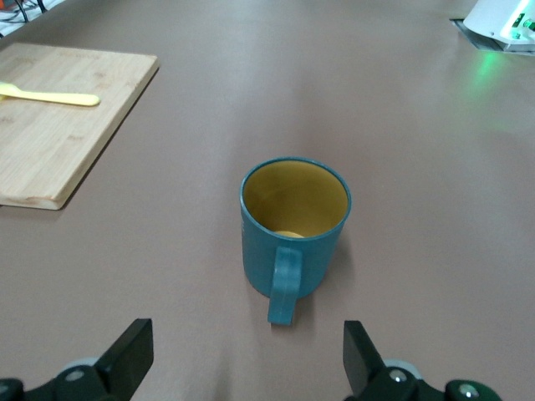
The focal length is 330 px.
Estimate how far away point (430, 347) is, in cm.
25.7
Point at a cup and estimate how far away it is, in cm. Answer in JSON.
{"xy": [294, 198], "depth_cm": 28.4}
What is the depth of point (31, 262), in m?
0.286
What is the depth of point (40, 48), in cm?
53.0
